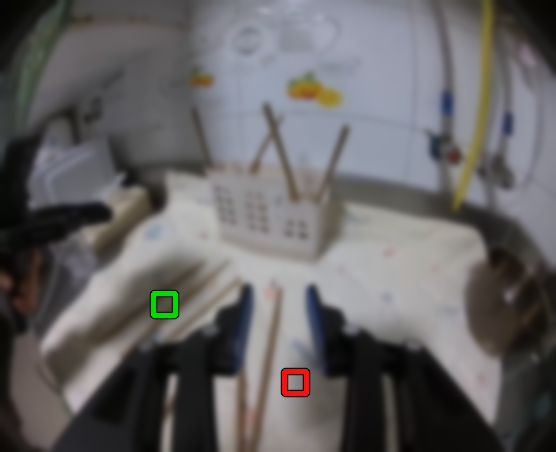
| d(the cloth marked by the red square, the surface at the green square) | 215 millimeters |
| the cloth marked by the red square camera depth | 191 millimeters |
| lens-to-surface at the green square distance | 277 millimeters |
